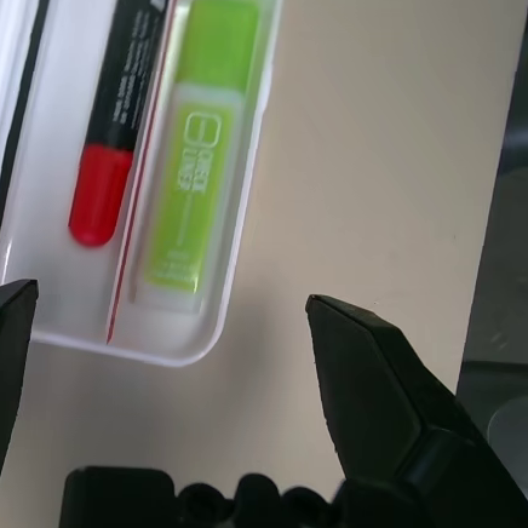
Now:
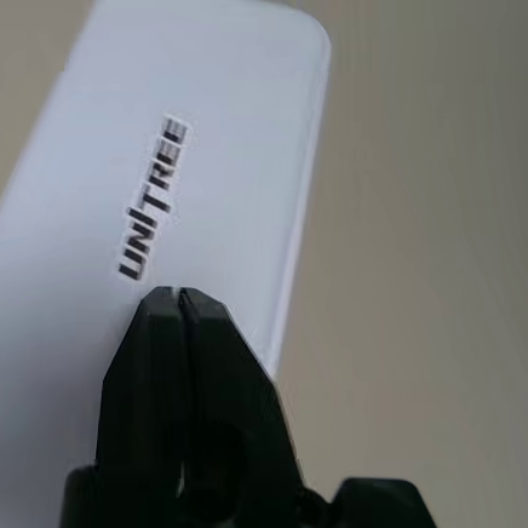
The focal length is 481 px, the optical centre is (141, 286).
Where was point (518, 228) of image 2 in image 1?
[483, 31]
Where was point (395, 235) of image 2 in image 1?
[364, 55]
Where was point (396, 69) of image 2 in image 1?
out of view
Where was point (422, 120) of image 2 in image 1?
out of view
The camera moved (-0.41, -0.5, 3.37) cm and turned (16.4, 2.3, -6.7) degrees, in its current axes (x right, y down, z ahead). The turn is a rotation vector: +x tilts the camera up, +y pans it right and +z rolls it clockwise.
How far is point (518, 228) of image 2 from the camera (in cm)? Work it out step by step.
Same point in image 1: (483, 31)
Lens distortion: too large to triangulate
Estimated depth ≈ 16.0 cm
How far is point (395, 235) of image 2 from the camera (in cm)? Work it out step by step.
Same point in image 1: (364, 55)
Lens distortion: small
With the camera's turn undone = (364, 55) rotated by (-16.4, -2.3, 6.7) degrees = (340, 233)
Shift in x = 340 - 395 = -55 px
Pixels from centre = 340 - 141 = 199 px
Depth = (focal length · move right - pixels from centre · move ahead) / shift = (481 · (-0.41) - 199 · 3.37) / (-55) = (-197.21 - 670.63) / (-55) = -867.84 / (-55) = 15.8 cm
